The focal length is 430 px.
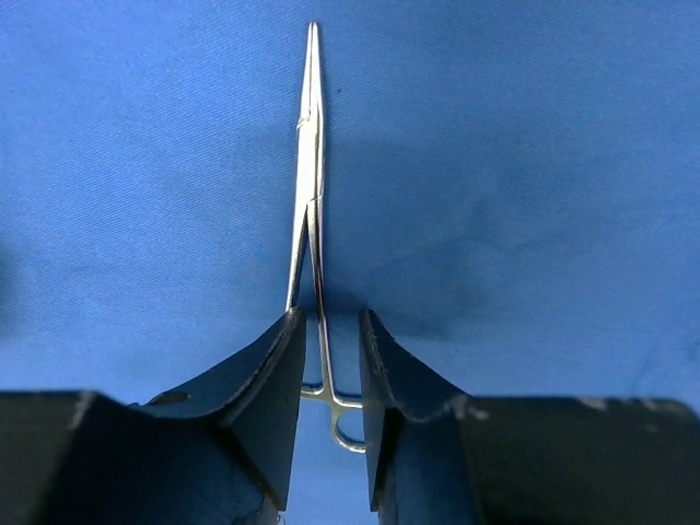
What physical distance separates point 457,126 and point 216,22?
6.7 centimetres

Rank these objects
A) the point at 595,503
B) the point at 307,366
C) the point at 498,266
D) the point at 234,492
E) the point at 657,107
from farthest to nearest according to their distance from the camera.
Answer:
1. the point at 307,366
2. the point at 498,266
3. the point at 657,107
4. the point at 234,492
5. the point at 595,503

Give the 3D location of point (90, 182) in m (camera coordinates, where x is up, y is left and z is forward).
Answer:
(0.026, 0.080, 0.132)

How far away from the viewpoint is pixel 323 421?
0.596ft

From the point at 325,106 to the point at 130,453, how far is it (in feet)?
0.318

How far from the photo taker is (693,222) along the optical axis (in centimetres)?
12.2

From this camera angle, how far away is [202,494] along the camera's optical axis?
0.057m

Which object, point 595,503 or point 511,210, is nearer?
point 595,503

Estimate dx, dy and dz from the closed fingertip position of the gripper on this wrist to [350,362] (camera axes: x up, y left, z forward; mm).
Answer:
(-19, -6, 13)

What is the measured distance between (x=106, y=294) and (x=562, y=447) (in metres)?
0.162

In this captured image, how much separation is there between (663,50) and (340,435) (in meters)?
0.169

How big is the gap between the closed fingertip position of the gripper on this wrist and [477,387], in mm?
63

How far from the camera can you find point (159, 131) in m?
0.122

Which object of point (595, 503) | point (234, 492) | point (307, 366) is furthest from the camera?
point (307, 366)

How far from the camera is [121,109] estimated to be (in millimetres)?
119

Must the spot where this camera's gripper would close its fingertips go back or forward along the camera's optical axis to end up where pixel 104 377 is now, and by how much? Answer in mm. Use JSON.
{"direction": "forward", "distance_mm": 30}

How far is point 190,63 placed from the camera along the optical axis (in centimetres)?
11.2

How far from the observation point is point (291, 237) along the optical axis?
0.447ft

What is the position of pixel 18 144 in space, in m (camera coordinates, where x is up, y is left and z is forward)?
(0.037, 0.099, 0.127)

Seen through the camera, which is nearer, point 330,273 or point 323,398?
point 330,273

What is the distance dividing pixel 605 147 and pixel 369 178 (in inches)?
2.51

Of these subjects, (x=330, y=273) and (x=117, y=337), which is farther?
(x=117, y=337)

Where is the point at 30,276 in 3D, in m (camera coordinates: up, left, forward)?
(-0.003, 0.115, 0.153)

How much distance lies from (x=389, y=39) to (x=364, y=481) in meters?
0.185

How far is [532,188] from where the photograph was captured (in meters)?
0.121

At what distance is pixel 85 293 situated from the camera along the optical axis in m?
0.156

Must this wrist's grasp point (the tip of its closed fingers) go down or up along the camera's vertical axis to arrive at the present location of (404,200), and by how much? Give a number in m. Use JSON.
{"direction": "up", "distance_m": 0.037}
